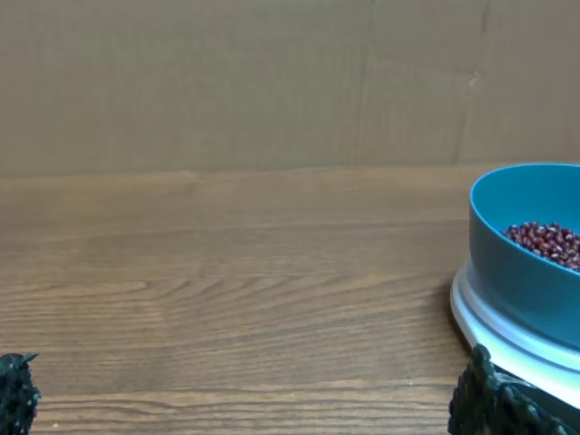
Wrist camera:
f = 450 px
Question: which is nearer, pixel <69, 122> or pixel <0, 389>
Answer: pixel <0, 389>

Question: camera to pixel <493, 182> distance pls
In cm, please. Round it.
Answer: 35

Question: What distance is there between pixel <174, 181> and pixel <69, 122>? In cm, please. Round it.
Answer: 16

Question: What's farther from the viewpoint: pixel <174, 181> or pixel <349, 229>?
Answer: pixel <174, 181>

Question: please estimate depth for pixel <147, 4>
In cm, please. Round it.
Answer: 50

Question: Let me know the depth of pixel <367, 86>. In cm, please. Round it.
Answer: 58

